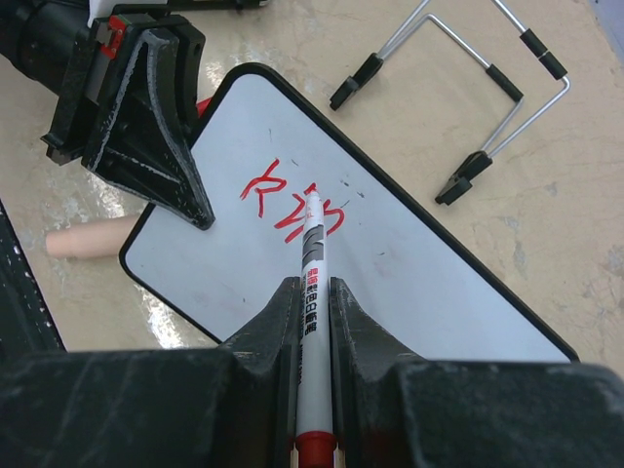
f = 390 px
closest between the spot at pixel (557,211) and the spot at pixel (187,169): the spot at pixel (187,169)
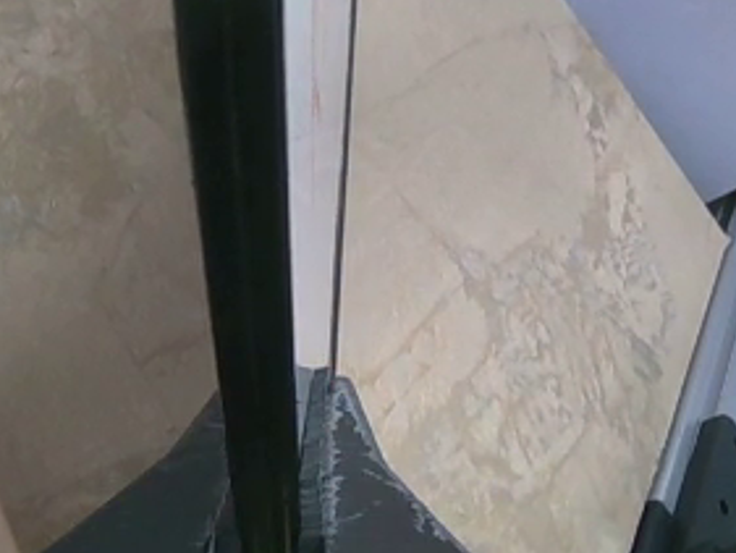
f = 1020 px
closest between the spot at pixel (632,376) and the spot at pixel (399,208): the spot at pixel (399,208)
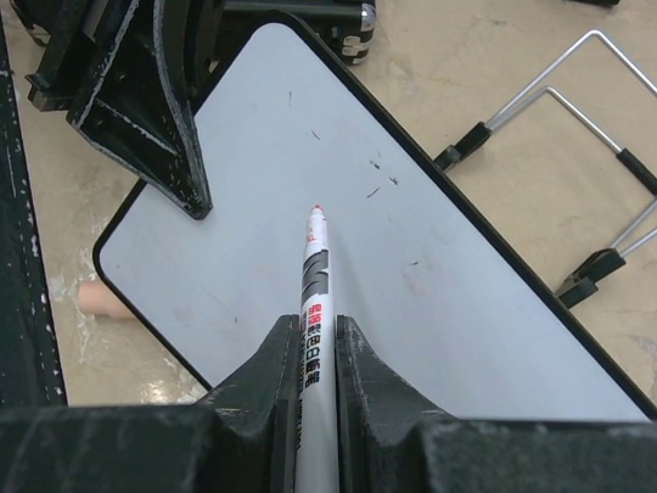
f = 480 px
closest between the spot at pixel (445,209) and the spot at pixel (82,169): the spot at pixel (445,209)
